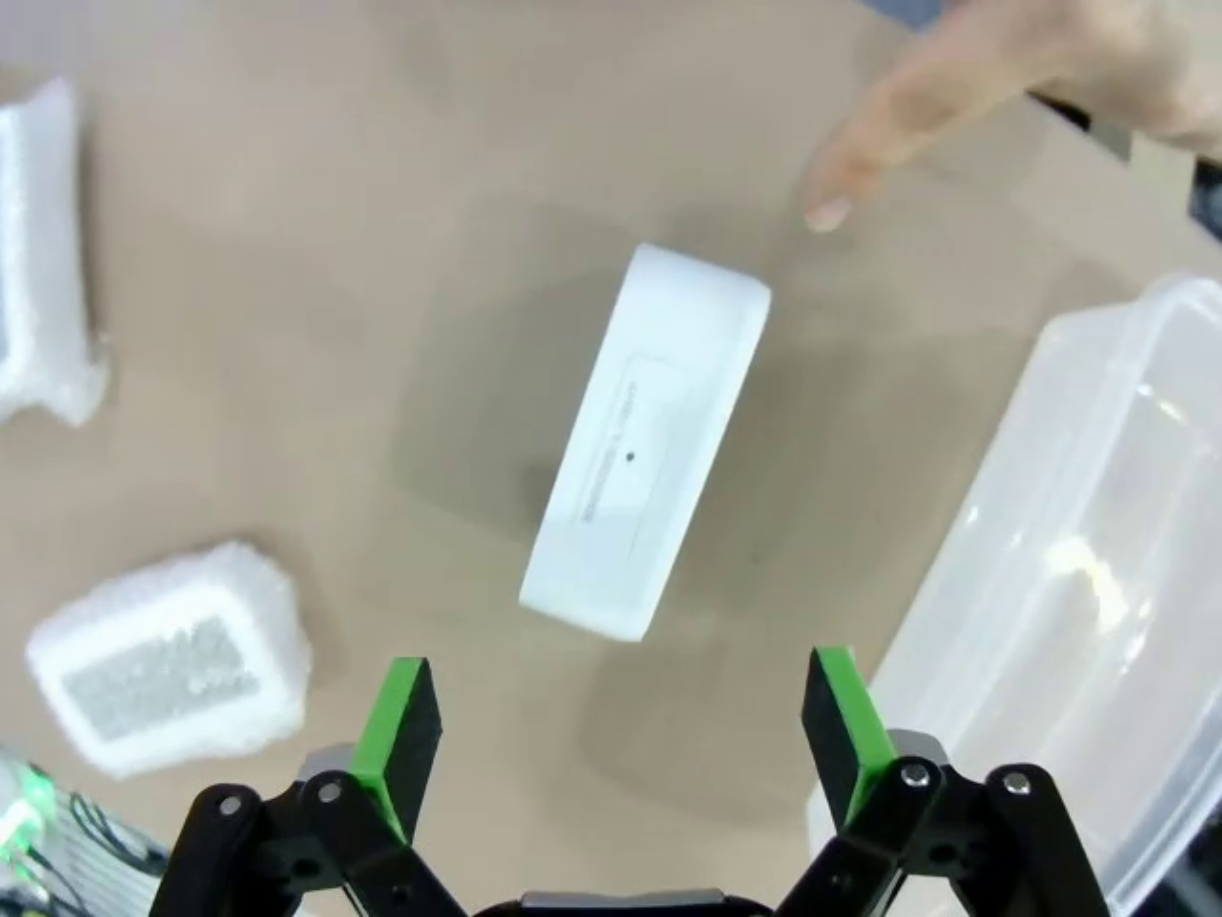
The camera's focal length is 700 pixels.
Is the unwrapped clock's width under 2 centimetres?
No
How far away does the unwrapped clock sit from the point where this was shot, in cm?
22.4 centimetres
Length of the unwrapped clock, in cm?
13.1 centimetres
